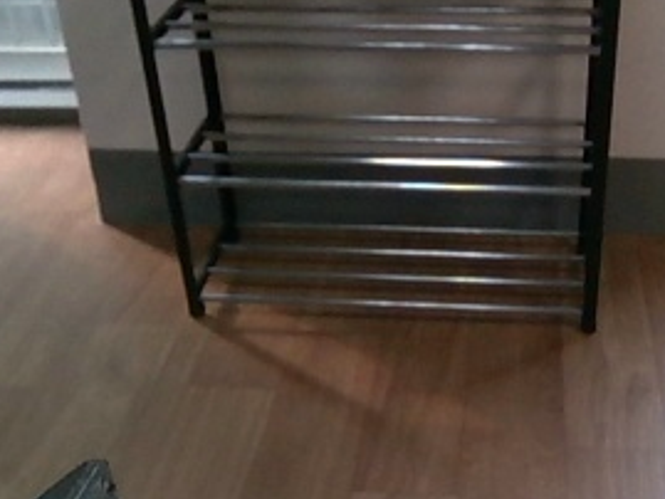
Quick one: depth of the surface at (527, 408)? In cm, please. Answer in a sentence. The surface at (527, 408) sits about 100.3 cm away.
How much more remote from the camera is the surface at (550, 332) than the surface at (564, 480)? In cm, please. Tell me briefly. By about 21.5 cm.
please estimate depth for the surface at (211, 80)
In cm, please. Tell me briefly. Close to 132.4 cm.
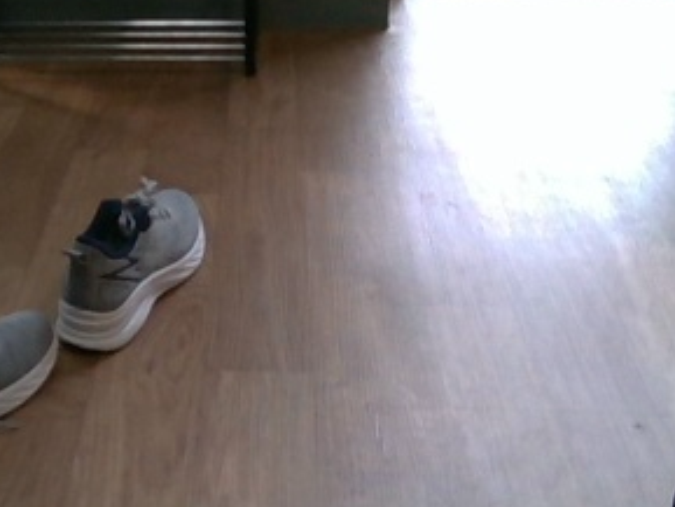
Quick one: depth of the surface at (449, 438)? In cm, please. Answer in a sentence. The surface at (449, 438) sits about 84.1 cm away.
How much more remote from the camera is the surface at (297, 160) than the surface at (451, 311)? In cm, please. Tell me briefly. By about 28.9 cm.
please estimate depth for the surface at (360, 192)
In cm, please. Tell me briefly. Close to 123.0 cm.
